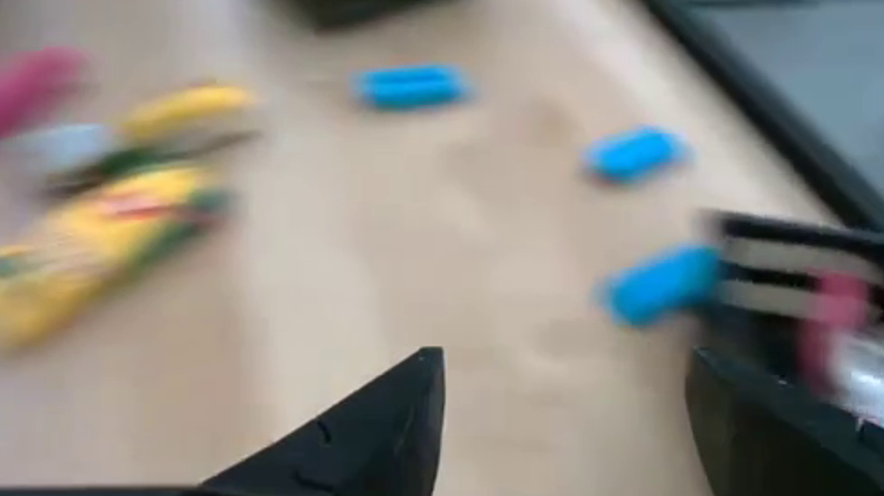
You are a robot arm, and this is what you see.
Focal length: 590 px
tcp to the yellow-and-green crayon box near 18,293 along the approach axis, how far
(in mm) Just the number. 93
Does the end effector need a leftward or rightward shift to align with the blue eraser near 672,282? right
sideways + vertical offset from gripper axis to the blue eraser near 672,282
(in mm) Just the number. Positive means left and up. [-63, -43]
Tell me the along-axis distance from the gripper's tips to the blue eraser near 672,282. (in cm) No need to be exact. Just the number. 15
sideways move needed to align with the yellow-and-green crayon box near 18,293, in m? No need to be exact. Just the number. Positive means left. 0.18
